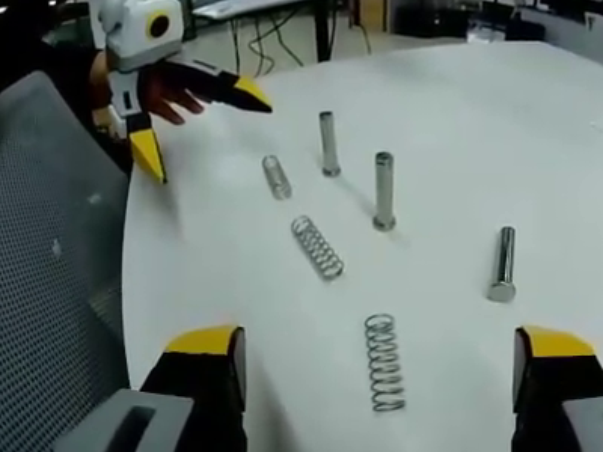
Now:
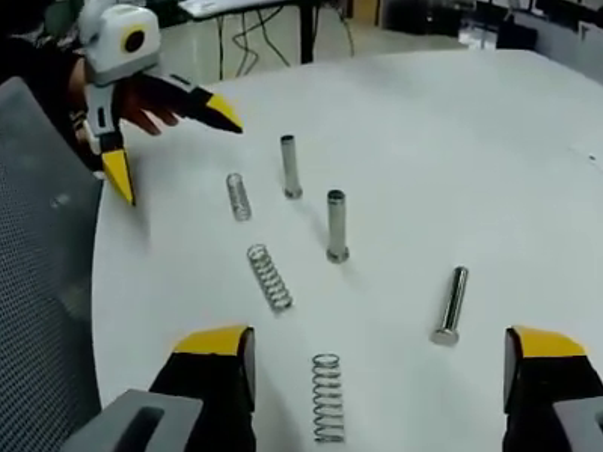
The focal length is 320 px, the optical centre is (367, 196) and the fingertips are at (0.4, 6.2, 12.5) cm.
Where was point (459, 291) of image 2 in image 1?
[508, 249]
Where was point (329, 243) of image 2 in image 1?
[375, 211]
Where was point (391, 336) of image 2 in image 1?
[444, 295]
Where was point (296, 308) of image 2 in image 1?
[347, 274]
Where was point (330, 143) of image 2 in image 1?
[359, 129]
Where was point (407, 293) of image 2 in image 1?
[457, 254]
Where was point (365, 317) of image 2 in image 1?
[417, 278]
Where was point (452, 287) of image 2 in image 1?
[501, 246]
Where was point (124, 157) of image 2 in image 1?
[153, 136]
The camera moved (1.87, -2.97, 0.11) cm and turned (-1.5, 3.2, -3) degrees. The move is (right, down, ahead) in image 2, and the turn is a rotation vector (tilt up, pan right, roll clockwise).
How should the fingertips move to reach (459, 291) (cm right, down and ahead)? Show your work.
In image 1: (508, 249)
Lens distortion: large, but it has little effect on this depth
With the camera's turn undone = (508, 249) rotated by (1.5, -3.2, 3) degrees = (484, 246)
Parallax in y = 246 - 291 = -45 px
Pixels from centre = 246 - 196 = 50 px
Depth = (focal length * move down - pixels from centre * move ahead) / parallax = (320 * (-2.97) - 50 * 0.11) / (-45) = (-950.4 - 5.5) / (-45) = -955.9 / (-45) = 21.2 cm
Right of the camera ~ 6.4 cm
Down from the camera ~ 6.7 cm
From the fingertips = (right, down, depth) - fingertips = (6.4, 6.7, 21.2) - (0.4, 6.2, 12.5) = (6.0, 0.5, 8.7) cm
Between the fingers? no
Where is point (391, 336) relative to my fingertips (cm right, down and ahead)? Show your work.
In image 1: (444, 295)
Lens distortion: too large to triangulate
Estimated depth ~ 18.4 cm
Right of the camera ~ 1.5 cm
Down from the camera ~ 8.7 cm
From the fingertips = (right, down, depth) - fingertips = (1.5, 8.7, 18.4) - (0.4, 6.2, 12.5) = (1.1, 2.5, 5.9) cm
Between the fingers? no
